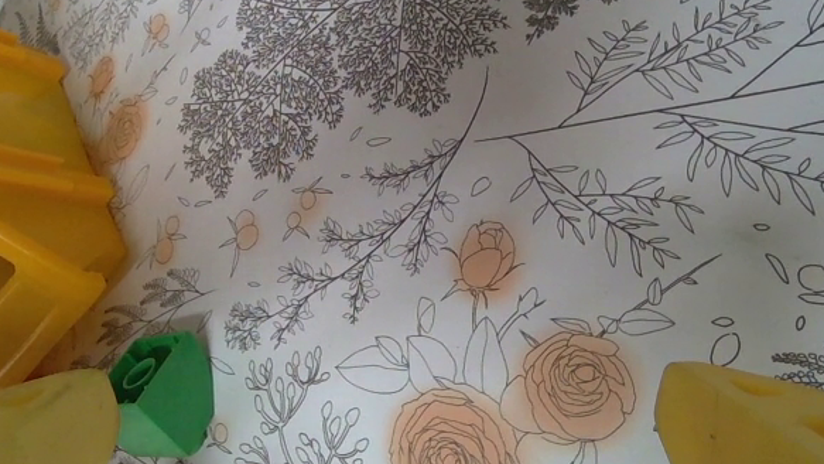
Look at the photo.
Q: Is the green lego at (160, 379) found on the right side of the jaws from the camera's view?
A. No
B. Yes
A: A
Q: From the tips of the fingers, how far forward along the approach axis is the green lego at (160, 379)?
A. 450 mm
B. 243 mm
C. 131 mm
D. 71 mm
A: D
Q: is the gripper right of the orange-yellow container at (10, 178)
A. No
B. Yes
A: B
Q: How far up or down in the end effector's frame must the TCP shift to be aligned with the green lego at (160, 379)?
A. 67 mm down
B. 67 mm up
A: A
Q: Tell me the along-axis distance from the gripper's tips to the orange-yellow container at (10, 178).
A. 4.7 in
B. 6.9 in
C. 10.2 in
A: A
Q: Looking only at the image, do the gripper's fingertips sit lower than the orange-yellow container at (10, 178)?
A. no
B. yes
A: B
